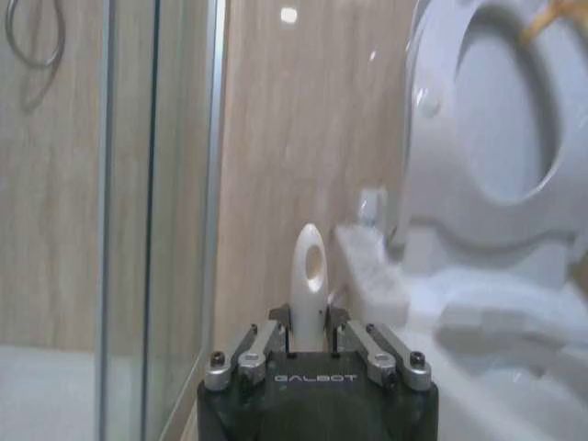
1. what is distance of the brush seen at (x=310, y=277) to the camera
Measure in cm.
18.6
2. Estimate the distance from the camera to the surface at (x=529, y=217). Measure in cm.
54.7
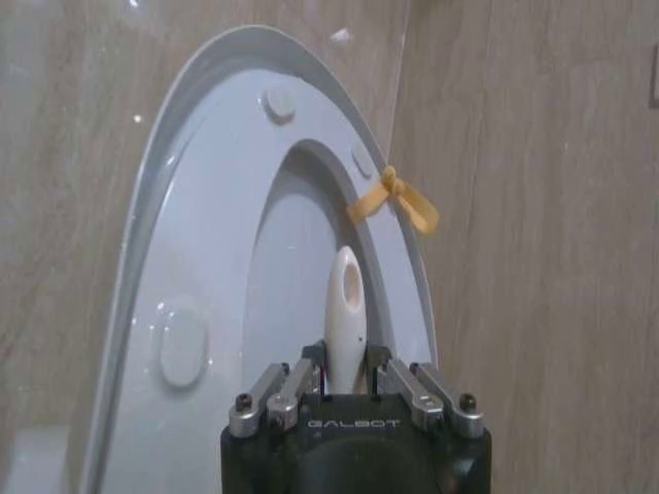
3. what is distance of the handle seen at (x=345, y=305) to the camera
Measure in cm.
18.7
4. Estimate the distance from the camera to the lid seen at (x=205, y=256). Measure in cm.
26.5
